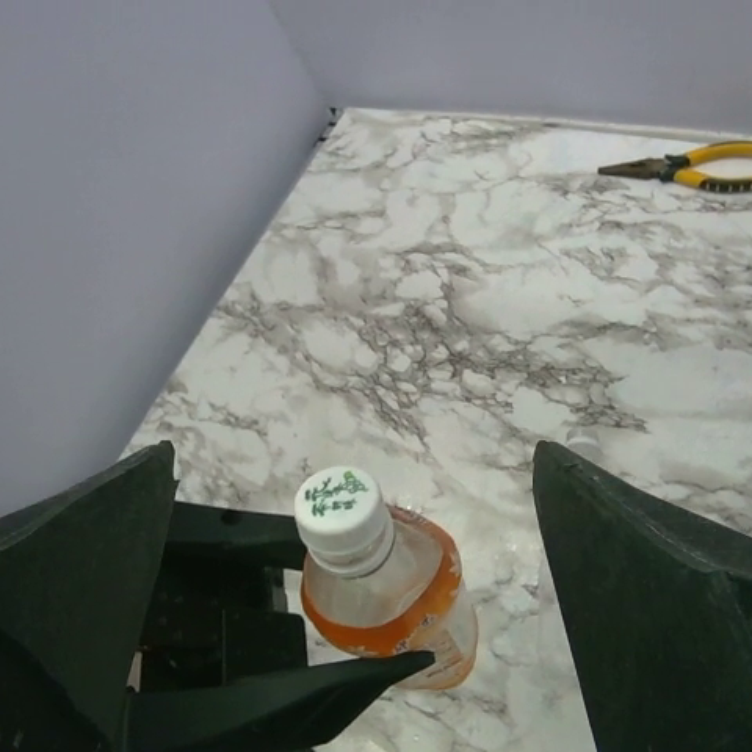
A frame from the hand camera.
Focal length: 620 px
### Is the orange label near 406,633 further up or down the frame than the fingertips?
down

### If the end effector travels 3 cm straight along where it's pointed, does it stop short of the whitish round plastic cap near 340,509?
no

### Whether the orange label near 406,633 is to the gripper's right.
yes

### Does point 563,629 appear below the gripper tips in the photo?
yes

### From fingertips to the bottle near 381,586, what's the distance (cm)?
8.9 cm

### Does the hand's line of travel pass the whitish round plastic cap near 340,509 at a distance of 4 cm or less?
no

